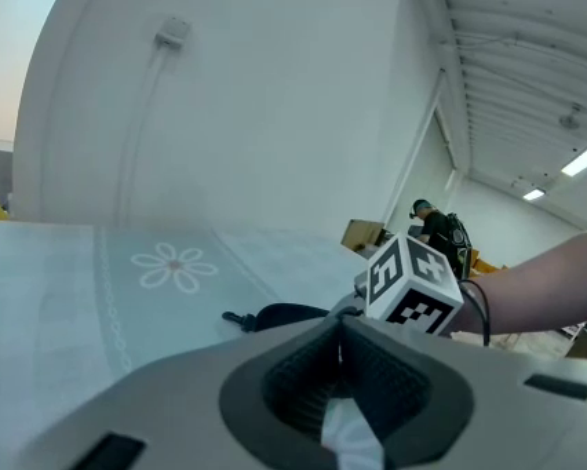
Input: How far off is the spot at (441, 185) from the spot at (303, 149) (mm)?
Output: 3745
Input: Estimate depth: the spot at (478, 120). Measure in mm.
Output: 1866
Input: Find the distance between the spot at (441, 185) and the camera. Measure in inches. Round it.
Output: 130
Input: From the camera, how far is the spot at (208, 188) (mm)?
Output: 731
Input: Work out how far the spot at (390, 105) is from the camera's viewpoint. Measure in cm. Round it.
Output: 113
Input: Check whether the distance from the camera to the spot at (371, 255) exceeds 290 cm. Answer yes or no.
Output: no
